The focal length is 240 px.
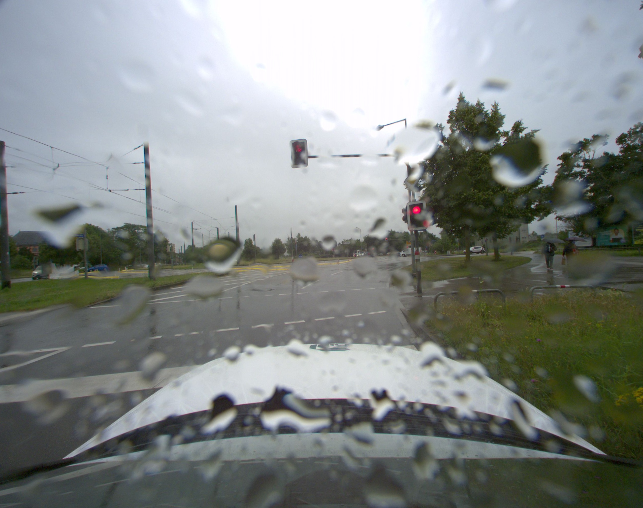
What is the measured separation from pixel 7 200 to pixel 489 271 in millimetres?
28596

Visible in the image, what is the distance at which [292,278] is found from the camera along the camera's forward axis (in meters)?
21.1

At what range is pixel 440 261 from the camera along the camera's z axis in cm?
2485

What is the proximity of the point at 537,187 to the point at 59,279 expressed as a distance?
134 ft

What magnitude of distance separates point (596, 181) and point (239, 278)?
4889 centimetres

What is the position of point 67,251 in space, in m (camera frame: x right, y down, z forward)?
(-55.69, -0.15, 51.81)

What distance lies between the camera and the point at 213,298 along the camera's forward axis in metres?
8.38

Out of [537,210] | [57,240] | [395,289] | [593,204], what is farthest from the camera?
[57,240]

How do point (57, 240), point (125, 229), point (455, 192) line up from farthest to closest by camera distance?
point (125, 229), point (57, 240), point (455, 192)

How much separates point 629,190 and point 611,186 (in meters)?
1.83

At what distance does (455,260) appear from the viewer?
26.2m

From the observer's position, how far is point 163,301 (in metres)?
7.83

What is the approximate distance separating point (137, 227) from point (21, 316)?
3263 inches

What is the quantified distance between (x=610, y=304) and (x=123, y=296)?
13.5 m

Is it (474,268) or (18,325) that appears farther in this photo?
(474,268)

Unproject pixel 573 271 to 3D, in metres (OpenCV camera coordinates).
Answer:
(11.70, 0.89, 11.38)

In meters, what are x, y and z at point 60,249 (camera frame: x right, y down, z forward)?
(-56.60, -0.64, 51.29)

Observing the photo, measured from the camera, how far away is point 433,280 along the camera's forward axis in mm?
11388

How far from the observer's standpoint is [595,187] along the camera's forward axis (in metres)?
34.9

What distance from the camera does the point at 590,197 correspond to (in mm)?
34057

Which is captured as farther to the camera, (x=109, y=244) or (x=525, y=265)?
(x=109, y=244)

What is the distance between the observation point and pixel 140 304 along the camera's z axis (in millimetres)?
7753

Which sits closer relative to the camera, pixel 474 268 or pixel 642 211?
pixel 474 268
